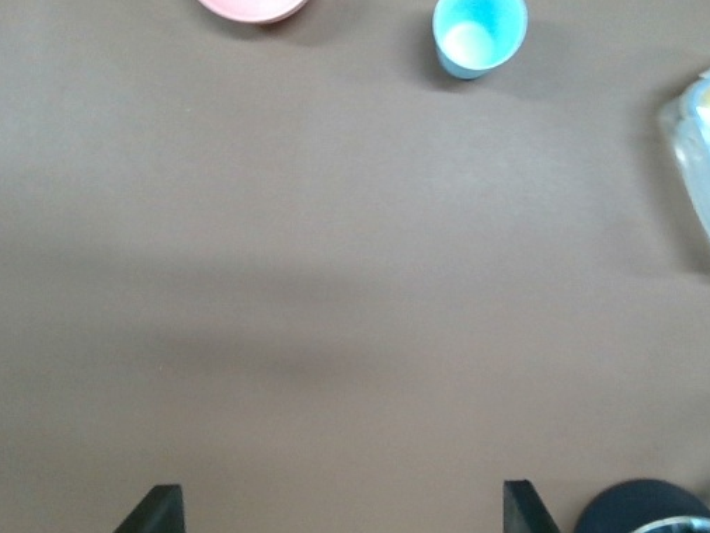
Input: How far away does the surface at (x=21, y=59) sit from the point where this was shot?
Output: roughly 57.9 cm
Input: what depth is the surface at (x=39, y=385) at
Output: roughly 61.5 cm
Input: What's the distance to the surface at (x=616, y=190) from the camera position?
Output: roughly 54.0 cm
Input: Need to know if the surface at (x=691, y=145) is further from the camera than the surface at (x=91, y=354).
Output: no
